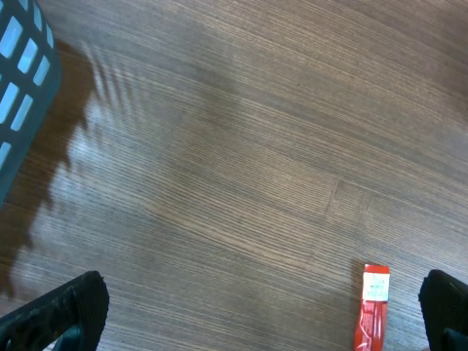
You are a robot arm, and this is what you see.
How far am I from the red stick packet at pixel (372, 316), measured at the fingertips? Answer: Looks like 25.5 cm.
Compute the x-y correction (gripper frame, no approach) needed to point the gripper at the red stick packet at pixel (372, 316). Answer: The gripper should go 10.4 cm right and 18.3 cm down.
